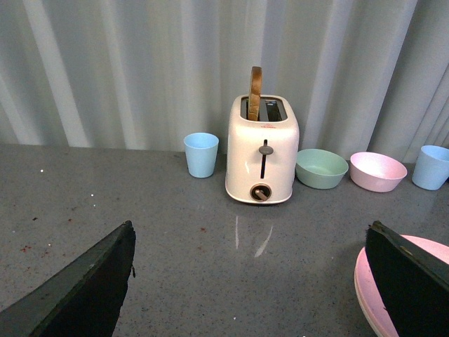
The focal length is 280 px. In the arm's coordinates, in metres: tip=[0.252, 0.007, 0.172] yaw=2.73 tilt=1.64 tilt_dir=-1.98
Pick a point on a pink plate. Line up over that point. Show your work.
Pink plate: pixel (368, 296)
Spot straight below the gripper: below the image
Offset right in the image: about 0.195 m
Offset up in the image: about 0.183 m
Image right, in the arm's axes = (cos(yaw), sin(yaw)) = (cos(2.73), sin(2.73)) = (-0.916, 0.400)
Image up, in the arm's axes = (-sin(yaw), cos(yaw)) = (-0.400, -0.916)
Move = offset right * image right + offset up * image up = 0.195 * (-0.916, 0.400) + 0.183 * (-0.400, -0.916) = (-0.252, -0.090) m
Goal = tip + move = (0.252, 0.007) + (-0.252, -0.090) = (0.000, -0.083) m
Distance to move = sqrt((-0.252)^2 + (-0.090)^2) = 0.268 m
Already lined up (within 0.02 m)? 0.268 >= 0.02, so no
